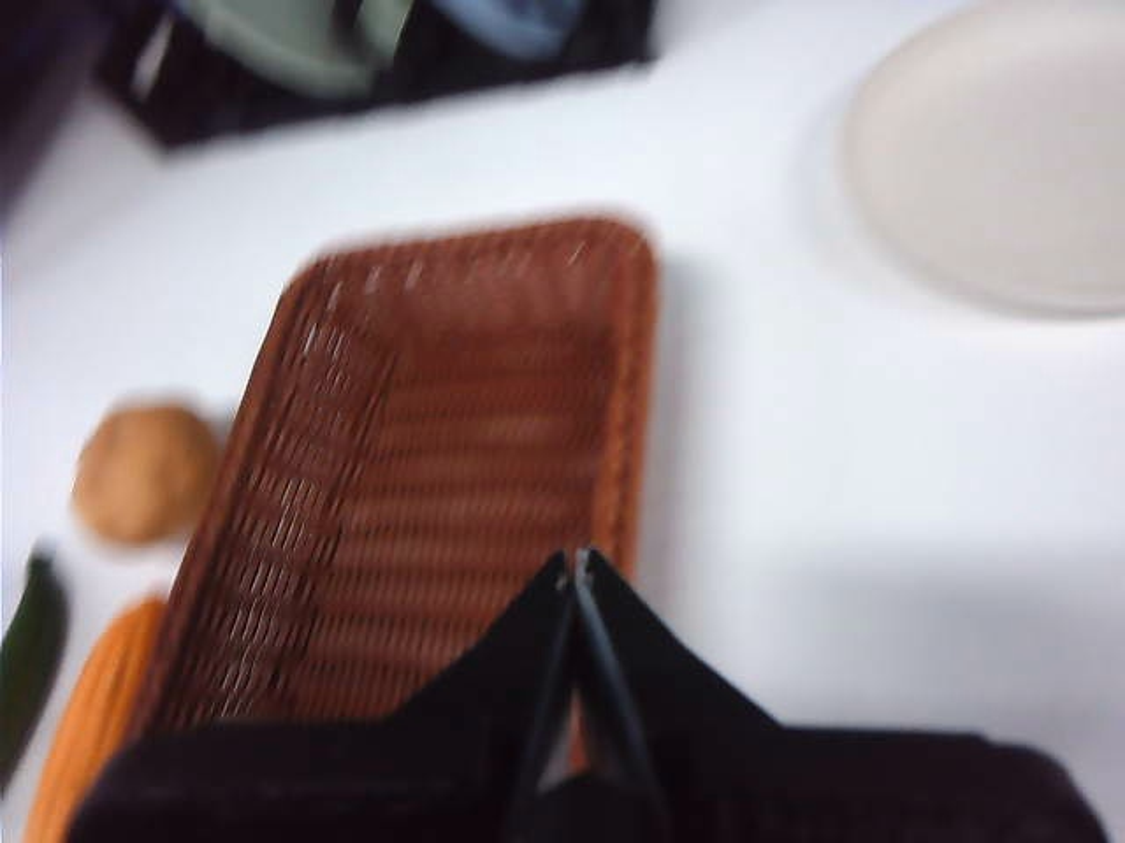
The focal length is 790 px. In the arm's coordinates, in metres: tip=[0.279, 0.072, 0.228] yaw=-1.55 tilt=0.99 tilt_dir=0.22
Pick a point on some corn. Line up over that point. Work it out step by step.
Corn: at (88, 703)
Where the gripper would land: (734, 803)
Error right in the picture ≈ -0.243 m
Error up in the picture ≈ 0.036 m
Picture right, in the arm's axes = (cos(yaw), sin(yaw)) = (cos(-1.55), sin(-1.55)) = (0.021, -1.000)
Picture up, in the arm's axes = (-sin(yaw), cos(yaw)) = (1.000, 0.021)
Move = error right × picture right + error up × picture up = -0.243 × (0.021, -1.000) + 0.036 × (1.000, 0.021) = (0.031, 0.244) m
New position = tip + move = (0.279, 0.072) + (0.031, 0.244) = (0.310, 0.316) m
Length of the move = √(0.031² + 0.244²) = 0.246 m
Lined up already (within 0.02 m)? 0.246 ≥ 0.02, so no
